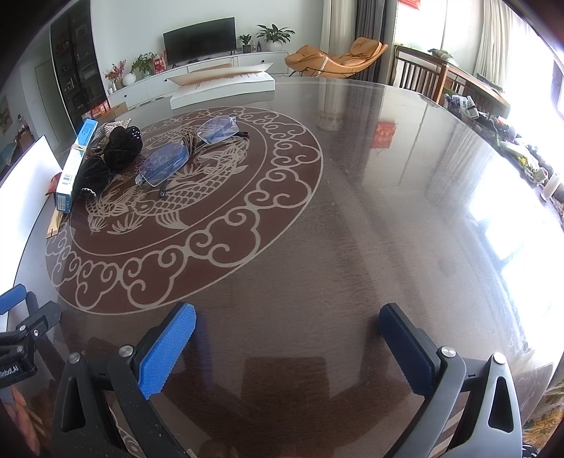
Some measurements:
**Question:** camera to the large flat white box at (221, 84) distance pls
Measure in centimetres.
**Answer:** ~32.1 centimeters

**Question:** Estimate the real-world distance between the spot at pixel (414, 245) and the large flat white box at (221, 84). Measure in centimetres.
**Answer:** ~41.0 centimeters

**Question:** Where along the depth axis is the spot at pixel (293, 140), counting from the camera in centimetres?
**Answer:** ~21.7 centimeters

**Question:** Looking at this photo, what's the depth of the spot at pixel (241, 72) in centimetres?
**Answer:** ~36.1 centimeters

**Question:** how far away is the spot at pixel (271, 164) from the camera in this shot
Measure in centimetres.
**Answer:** ~19.0 centimeters

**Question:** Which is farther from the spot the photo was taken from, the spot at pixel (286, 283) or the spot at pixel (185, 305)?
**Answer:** The spot at pixel (286, 283)

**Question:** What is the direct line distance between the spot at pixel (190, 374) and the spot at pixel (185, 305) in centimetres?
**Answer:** ~3.8 centimeters

